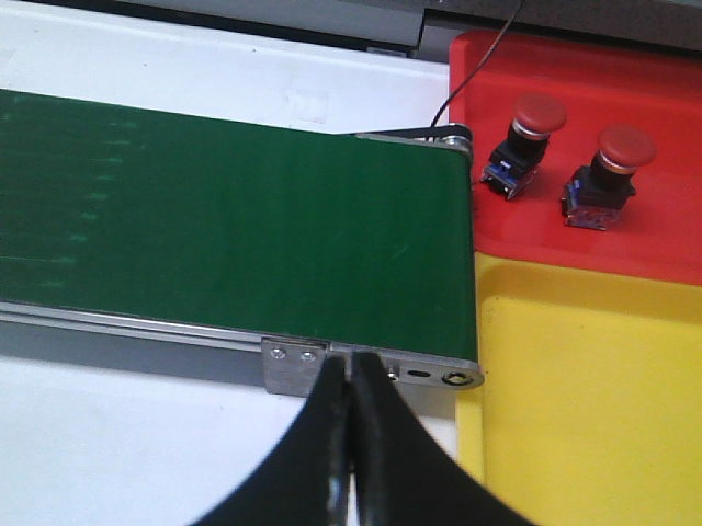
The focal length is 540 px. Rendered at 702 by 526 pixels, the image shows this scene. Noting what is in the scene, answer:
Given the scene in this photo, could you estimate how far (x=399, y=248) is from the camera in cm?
30.7

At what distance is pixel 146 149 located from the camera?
33.2 centimetres

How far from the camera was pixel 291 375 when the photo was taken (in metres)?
0.298

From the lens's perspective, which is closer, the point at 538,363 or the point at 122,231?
the point at 122,231

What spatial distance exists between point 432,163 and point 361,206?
0.060 metres

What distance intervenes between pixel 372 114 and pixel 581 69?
205mm

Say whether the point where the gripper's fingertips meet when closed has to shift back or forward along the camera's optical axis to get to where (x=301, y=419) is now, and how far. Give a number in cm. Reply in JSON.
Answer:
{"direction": "back", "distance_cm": 3.0}

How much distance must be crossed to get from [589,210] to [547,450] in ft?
0.582

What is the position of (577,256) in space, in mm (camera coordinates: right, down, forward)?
(153, 4, 361)

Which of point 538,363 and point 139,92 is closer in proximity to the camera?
point 538,363

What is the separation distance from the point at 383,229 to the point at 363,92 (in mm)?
220

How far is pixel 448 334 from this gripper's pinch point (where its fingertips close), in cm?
16.9

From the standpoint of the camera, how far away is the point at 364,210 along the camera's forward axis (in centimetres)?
32.0

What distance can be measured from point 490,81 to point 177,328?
1.256 ft

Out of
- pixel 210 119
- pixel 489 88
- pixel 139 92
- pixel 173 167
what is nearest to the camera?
pixel 173 167

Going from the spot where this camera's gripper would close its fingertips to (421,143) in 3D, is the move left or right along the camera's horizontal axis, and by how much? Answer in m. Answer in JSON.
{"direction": "right", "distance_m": 0.046}

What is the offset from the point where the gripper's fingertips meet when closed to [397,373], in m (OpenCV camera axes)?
(0.023, 0.031, 0.161)

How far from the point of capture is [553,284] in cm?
36.3

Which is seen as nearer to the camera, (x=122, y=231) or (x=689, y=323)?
(x=122, y=231)

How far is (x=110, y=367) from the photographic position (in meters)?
0.325

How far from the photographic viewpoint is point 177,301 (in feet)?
0.904

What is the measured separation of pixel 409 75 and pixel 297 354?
0.332 meters

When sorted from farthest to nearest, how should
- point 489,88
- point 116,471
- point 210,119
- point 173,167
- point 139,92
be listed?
point 489,88
point 139,92
point 210,119
point 173,167
point 116,471

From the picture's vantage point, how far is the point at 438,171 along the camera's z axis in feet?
1.124

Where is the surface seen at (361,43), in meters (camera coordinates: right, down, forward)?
(0.014, -0.202, 0.529)

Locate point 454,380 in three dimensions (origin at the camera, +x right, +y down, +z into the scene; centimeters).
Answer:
(5.5, 6.7, 27.8)

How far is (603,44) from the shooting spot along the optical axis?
49.1 cm
